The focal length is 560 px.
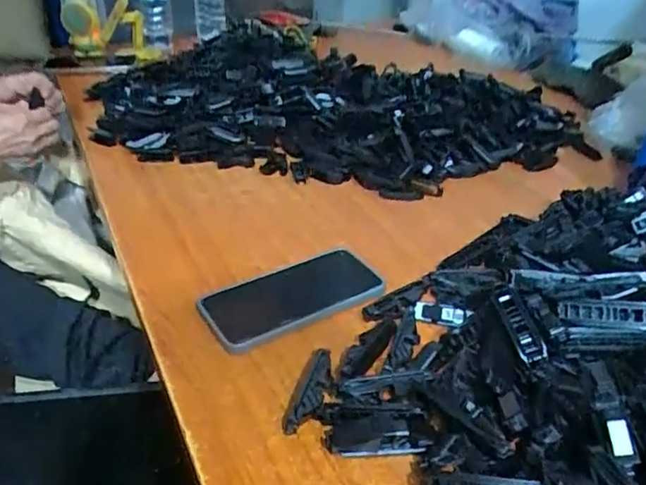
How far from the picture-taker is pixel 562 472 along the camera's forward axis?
1.081 ft

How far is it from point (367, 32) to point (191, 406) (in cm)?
101.7

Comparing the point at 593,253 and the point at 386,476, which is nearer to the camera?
the point at 386,476

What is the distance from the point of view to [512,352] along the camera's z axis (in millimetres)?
423

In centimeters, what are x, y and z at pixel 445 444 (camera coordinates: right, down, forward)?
(8.2, 13.6, 37.9)

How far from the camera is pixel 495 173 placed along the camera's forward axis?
76.6cm

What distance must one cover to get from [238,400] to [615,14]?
1.305 m

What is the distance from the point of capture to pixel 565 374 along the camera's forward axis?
0.389m

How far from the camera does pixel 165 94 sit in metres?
0.812

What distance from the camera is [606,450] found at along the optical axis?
340mm

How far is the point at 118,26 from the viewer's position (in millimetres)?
1137

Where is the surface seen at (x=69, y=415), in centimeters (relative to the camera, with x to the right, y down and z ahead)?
(-35.9, 24.5, 79.6)

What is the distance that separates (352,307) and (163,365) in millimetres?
173

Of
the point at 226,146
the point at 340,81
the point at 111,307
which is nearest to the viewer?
the point at 226,146

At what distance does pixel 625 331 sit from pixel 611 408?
0.248 ft

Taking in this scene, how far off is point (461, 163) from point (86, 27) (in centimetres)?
73.5

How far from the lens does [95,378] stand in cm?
86.0

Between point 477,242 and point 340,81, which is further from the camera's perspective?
point 340,81

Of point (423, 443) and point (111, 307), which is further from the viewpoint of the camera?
point (111, 307)

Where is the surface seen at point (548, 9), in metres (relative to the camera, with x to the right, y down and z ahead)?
(0.503, -0.520, 1.254)

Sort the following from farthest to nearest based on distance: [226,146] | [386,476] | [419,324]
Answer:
[226,146], [419,324], [386,476]

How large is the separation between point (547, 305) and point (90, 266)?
598 mm

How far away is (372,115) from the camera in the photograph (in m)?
0.775
